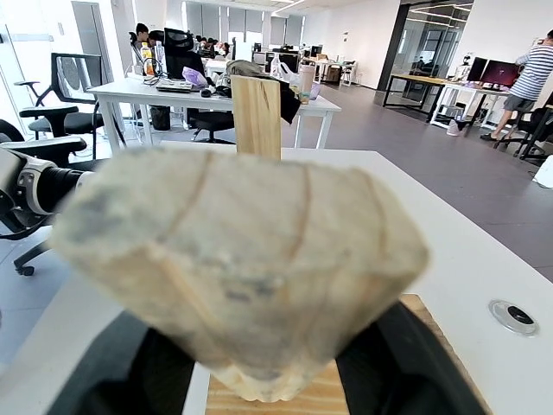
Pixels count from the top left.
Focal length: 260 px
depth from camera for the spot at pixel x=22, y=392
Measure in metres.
0.225

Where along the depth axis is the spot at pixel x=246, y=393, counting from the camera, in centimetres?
9.0

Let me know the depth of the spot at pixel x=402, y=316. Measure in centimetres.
6.3

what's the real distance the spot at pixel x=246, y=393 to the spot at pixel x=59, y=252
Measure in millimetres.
75

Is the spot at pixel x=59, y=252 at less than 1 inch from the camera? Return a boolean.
False

